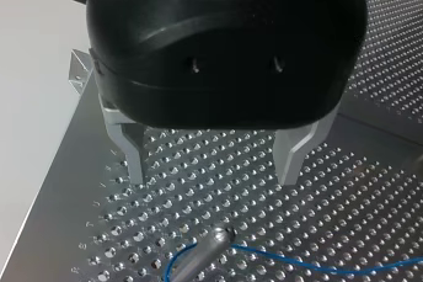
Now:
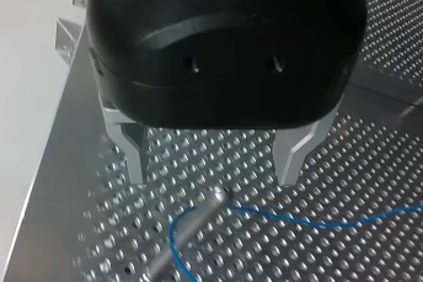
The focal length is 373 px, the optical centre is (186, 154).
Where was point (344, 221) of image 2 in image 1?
[357, 267]
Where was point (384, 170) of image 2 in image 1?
[401, 216]
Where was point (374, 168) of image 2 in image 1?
[391, 213]
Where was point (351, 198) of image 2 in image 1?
[365, 244]
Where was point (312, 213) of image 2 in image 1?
[324, 258]
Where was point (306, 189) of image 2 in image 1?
[318, 231]
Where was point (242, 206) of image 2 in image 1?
[249, 246]
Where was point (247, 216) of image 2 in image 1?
[253, 256]
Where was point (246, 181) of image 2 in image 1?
[254, 220]
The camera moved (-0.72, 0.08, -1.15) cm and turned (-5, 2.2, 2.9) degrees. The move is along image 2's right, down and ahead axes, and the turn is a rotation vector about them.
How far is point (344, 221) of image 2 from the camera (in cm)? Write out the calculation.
In image 1: (357, 267)
Lens distortion: small
Corrected for the turn = (357, 267) rotated by (5, -2.2, -2.9) degrees = (341, 223)
Parallax in x = 341 - 344 = -3 px, too small to triangulate
Depth by eye ≈ 41.9 cm
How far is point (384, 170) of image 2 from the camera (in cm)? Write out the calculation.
In image 1: (401, 216)
Lens distortion: small
Corrected for the turn = (401, 216) rotated by (5, -2.2, -2.9) degrees = (382, 172)
Parallax in x = 382 - 384 = -2 px, too small to triangulate
Depth by eye ≈ 48.4 cm
